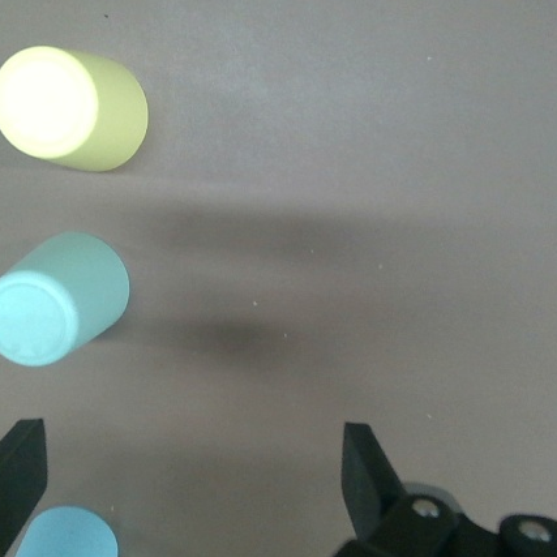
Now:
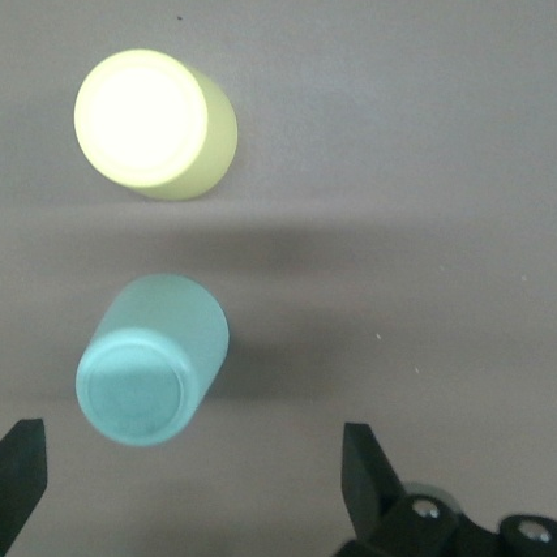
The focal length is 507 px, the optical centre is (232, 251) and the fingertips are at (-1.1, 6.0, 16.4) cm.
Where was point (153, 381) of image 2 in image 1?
[43, 316]
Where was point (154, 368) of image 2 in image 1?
[45, 306]
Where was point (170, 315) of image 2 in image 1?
[69, 266]
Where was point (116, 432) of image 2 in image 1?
[9, 352]
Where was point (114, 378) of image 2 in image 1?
[11, 309]
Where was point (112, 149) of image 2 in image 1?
[21, 124]
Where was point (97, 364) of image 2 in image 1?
out of view
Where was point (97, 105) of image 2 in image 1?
[10, 87]
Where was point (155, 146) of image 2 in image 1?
[54, 126]
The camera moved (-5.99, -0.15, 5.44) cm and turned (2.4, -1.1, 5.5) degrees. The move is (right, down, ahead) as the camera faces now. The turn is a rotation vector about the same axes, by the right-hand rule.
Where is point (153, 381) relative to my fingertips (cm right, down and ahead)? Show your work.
Same point in image 1: (43, 316)
Lens distortion: small
With the camera's turn undone = (43, 316) rotated by (-2.4, 1.1, -5.5) degrees = (61, 355)
Parallax in x = 61 - 153 = -92 px
Pixels from centre = 61 - 232 = -171 px
Depth = (focal length * move right - pixels from centre * move ahead) / parallax = (507 * (-5.99) - (-171) * 5.44) / (-92) = (-3036.93 - (-930.24)) / (-92) = -2106.69 / (-92) = 22.9 cm
Right of the camera = (x - centre x) * depth / focal length = (153 - 232) * 22.9 / 507 = -3.6 cm
Down from the camera = (y - centre y) * depth / focal length = (381 - 251) * 22.9 / 507 = 5.9 cm
Offset = (right, down, depth) - fingertips = (-3.6, 5.9, 22.9) - (-1.1, 6.0, 16.4) = (-2.5, -0.1, 6.5) cm
Between the fingers? no
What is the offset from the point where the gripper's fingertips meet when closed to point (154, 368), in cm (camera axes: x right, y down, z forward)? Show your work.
Same point in image 1: (45, 306)
Lens distortion: small
With the camera's turn undone = (45, 306) rotated by (-2.4, 1.1, -5.5) degrees = (62, 344)
Parallax in x = 62 - 154 = -92 px
Pixels from centre = 62 - 232 = -170 px
Depth = (focal length * move right - pixels from centre * move ahead) / parallax = (507 * (-5.99) - (-170) * 5.44) / (-92) = (-3036.93 - (-924.8)) / (-92) = -2112.13 / (-92) = 23.0 cm
Right of the camera = (x - centre x) * depth / focal length = (154 - 232) * 23.0 / 507 = -3.5 cm
Down from the camera = (y - centre y) * depth / focal length = (368 - 251) * 23.0 / 507 = 5.3 cm
Offset = (right, down, depth) - fingertips = (-3.5, 5.3, 23.0) - (-1.1, 6.0, 16.4) = (-2.4, -0.7, 6.6) cm
Between the fingers? no
